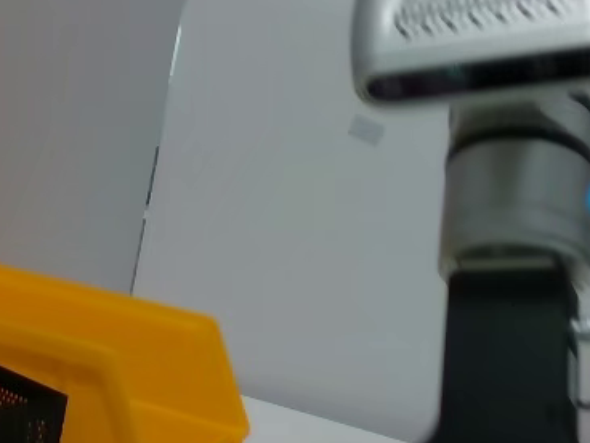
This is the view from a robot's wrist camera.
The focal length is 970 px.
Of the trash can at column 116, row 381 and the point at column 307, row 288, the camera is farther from the point at column 307, row 288.
